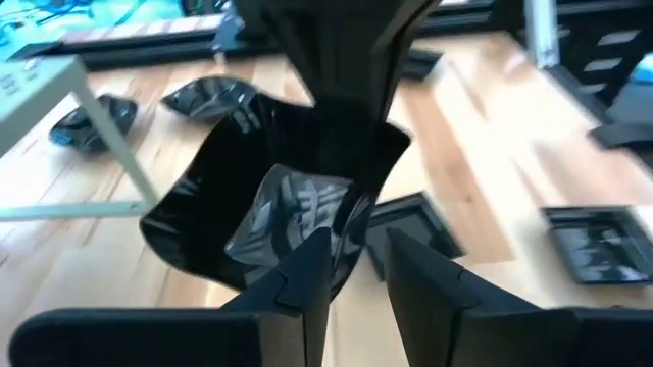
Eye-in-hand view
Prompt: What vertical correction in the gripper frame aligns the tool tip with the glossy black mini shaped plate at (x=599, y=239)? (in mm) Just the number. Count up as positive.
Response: -58

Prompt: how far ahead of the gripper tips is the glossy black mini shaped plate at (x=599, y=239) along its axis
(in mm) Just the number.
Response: 109

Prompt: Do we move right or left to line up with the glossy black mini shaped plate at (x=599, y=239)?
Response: right

